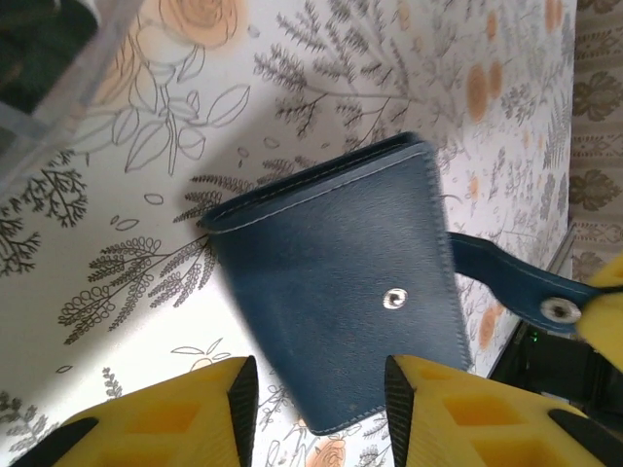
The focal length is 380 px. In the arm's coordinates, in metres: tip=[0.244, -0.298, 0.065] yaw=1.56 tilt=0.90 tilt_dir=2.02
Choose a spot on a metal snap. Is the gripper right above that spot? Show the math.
Metal snap: at (559, 310)
Going straight down, the gripper lands at: (212, 329)
Offset right in the image ≈ 0.071 m
Offset up in the image ≈ 0.006 m
Image right, in the arm's axes = (cos(yaw), sin(yaw)) = (cos(1.56), sin(1.56)) = (0.011, 1.000)
Image up, in the arm's axes = (-sin(yaw), cos(yaw)) = (-1.000, 0.011)
Move = offset right × image right + offset up × image up = 0.071 × (0.011, 1.000) + 0.006 × (-1.000, 0.011) = (-0.005, 0.071) m
Target = tip + move = (0.244, -0.298) + (-0.005, 0.071) = (0.239, -0.227) m
Length of the move = √((-0.005)² + 0.071²) = 0.071 m
Lined up (within 0.02 m)? 0.071 ≥ 0.02, so no
